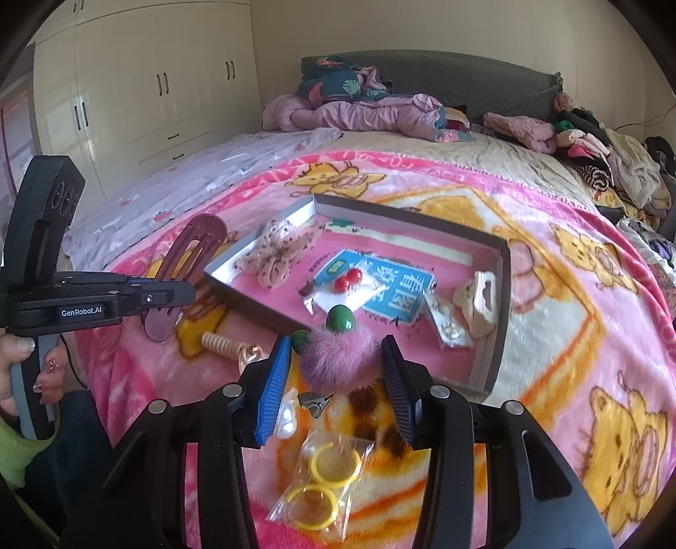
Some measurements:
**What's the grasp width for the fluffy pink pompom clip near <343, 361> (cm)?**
approximately 3.5 centimetres

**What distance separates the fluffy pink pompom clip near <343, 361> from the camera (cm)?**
approximately 10.2 centimetres

